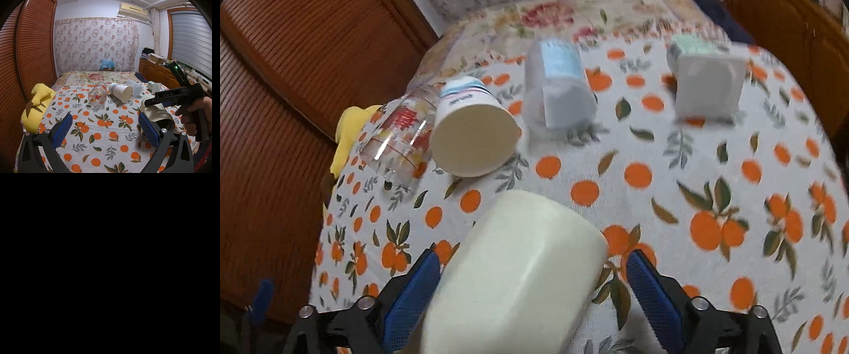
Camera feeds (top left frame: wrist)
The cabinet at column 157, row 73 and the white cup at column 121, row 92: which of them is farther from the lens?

The cabinet.

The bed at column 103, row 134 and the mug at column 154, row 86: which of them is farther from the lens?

The mug.

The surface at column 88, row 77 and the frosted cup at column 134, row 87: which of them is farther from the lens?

The surface at column 88, row 77.

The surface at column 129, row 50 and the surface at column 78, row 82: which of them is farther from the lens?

The surface at column 129, row 50.

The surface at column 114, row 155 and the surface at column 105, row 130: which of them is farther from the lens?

The surface at column 105, row 130.

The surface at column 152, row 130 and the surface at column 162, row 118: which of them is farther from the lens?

The surface at column 162, row 118.

